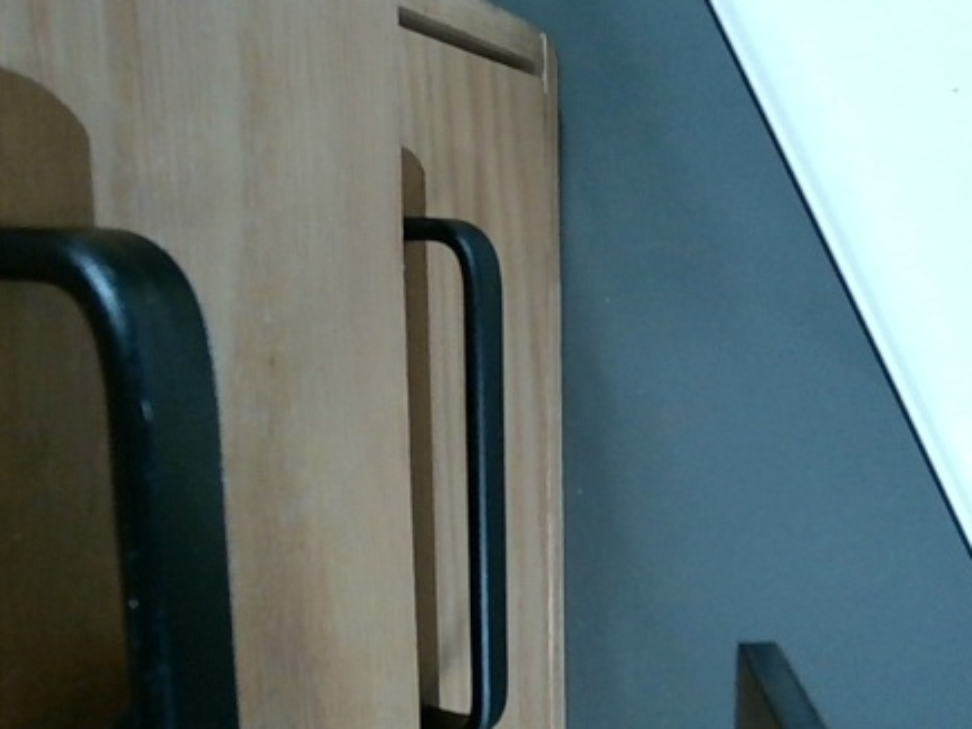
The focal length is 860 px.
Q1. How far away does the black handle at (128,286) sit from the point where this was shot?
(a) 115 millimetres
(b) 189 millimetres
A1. a

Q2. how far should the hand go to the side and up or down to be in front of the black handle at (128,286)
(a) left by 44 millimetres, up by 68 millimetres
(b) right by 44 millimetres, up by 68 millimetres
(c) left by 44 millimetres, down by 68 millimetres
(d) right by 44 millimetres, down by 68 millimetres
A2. a

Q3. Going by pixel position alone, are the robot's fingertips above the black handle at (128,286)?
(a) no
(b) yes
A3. a

